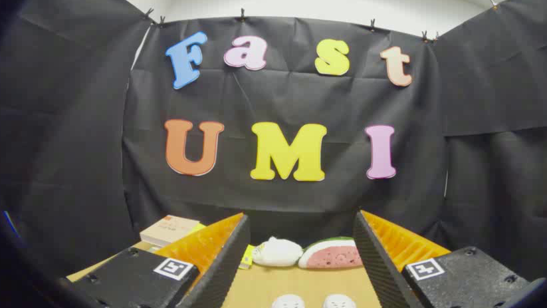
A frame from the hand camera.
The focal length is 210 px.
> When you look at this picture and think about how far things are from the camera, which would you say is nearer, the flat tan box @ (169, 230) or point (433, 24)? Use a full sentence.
From the camera's viewpoint, the closer of the flat tan box @ (169, 230) and point (433, 24) is the flat tan box @ (169, 230).
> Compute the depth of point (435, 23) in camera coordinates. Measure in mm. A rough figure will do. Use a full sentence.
The z-distance from the camera to point (435, 23) is 859 millimeters.
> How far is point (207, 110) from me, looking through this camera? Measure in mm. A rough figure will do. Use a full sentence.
Point (207, 110) has a depth from the camera of 969 millimeters.
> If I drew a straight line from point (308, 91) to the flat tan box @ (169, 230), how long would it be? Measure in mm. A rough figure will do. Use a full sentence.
The straight-line distance between point (308, 91) and the flat tan box @ (169, 230) is 898 millimeters.
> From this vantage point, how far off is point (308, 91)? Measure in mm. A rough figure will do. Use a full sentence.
Measured from the camera, point (308, 91) is 935 millimeters away.
